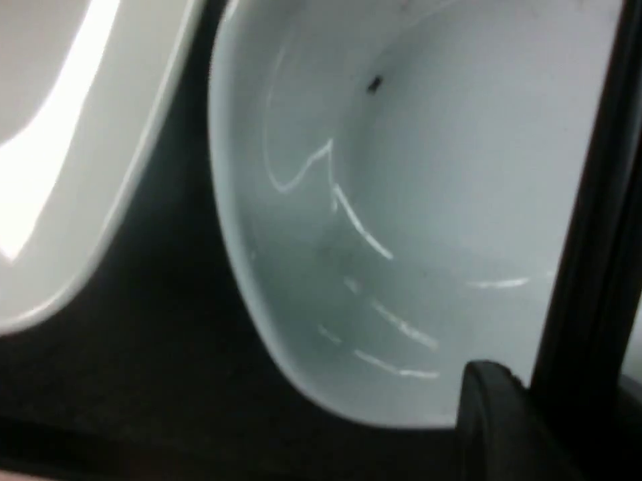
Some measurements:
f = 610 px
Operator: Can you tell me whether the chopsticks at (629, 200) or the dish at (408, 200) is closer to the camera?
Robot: chopsticks
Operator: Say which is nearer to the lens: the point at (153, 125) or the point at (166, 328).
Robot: point at (153, 125)
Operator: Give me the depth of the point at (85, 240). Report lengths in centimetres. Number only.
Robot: 14.3
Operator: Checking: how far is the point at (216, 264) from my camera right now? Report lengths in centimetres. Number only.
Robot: 15.0
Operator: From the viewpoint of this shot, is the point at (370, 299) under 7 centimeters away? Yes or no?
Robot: no
